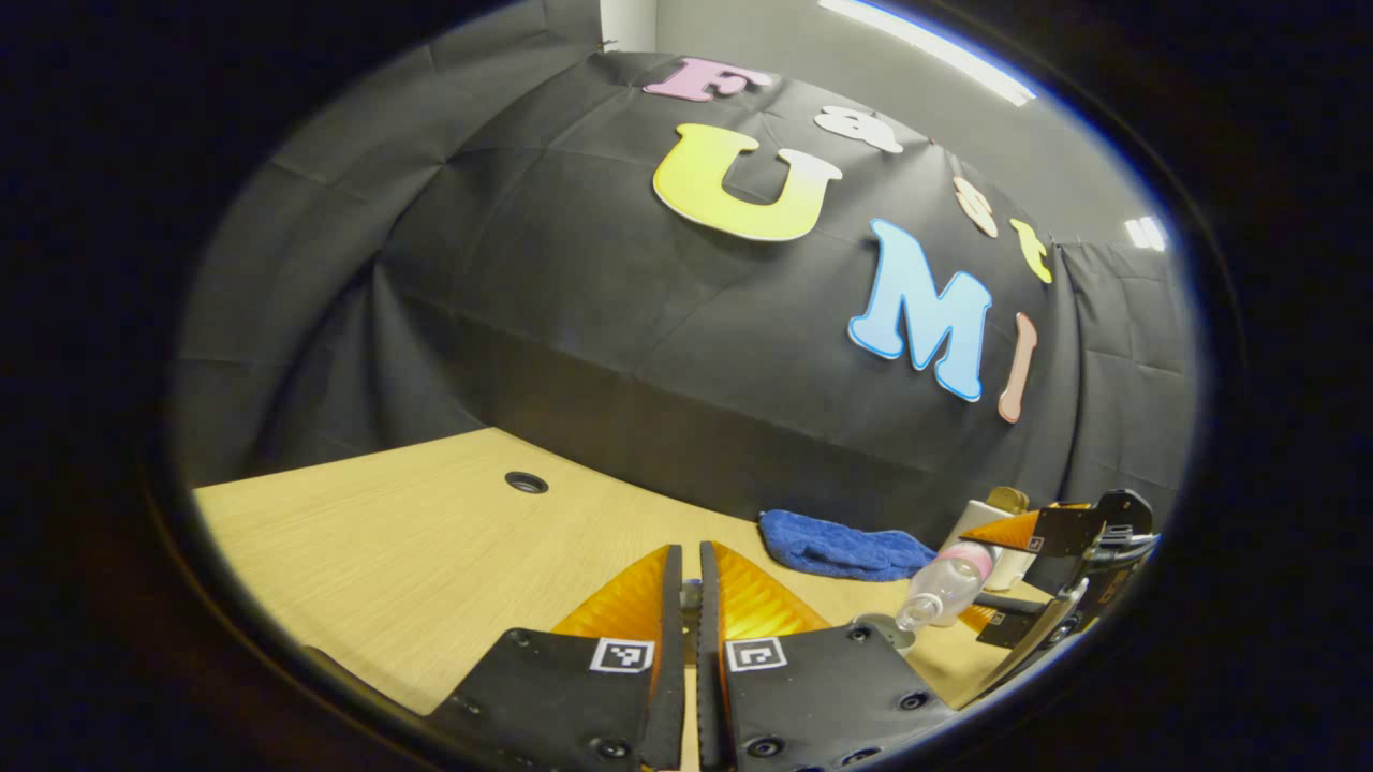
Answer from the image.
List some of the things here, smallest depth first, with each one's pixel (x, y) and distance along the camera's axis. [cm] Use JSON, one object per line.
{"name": "blue cloth", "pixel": [806, 544], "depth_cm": 41.7}
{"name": "yellow letter U", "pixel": [689, 179], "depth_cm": 50.4}
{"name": "blue letter M", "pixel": [903, 279], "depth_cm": 54.5}

